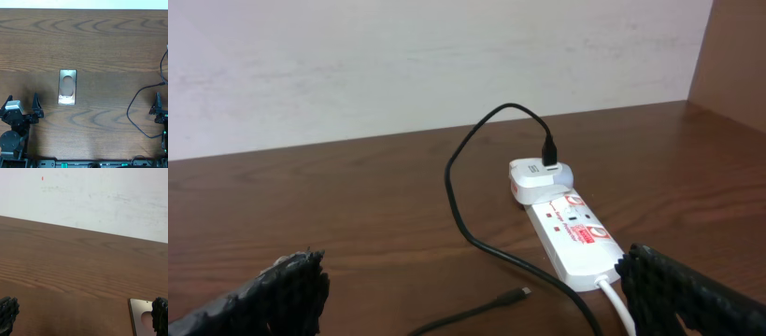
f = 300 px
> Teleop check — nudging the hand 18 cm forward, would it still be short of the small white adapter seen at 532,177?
yes
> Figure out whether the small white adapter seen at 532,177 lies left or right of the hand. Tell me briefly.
Right, I think.
